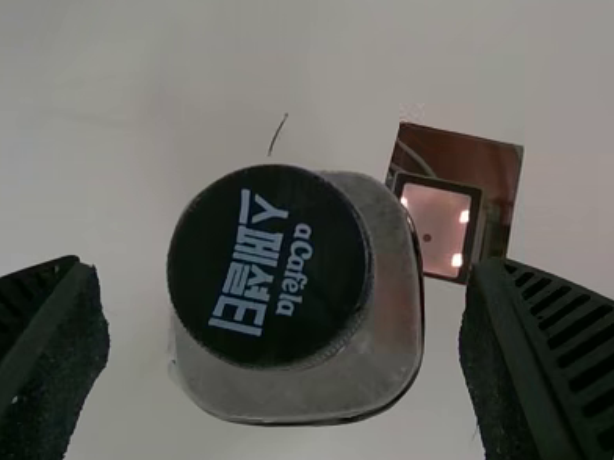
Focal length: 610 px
Query: camera-to-point (x=43, y=150) minus camera-to-point (x=578, y=388)?
Result: About 21.5 cm.
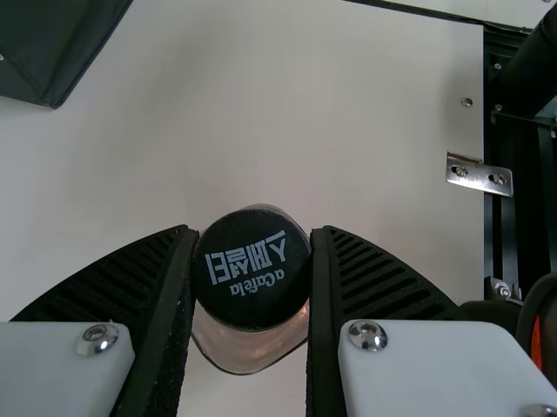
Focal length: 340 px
Query: camera-to-point (x=282, y=21) minus camera-to-point (x=266, y=289)?
Result: About 33.5 cm.
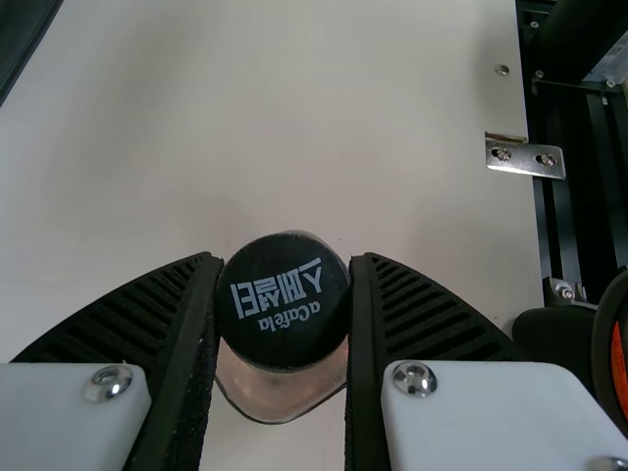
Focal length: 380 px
Query: camera-to-point (x=332, y=446) minus camera-to-point (x=458, y=416)?
Result: About 17.7 cm.
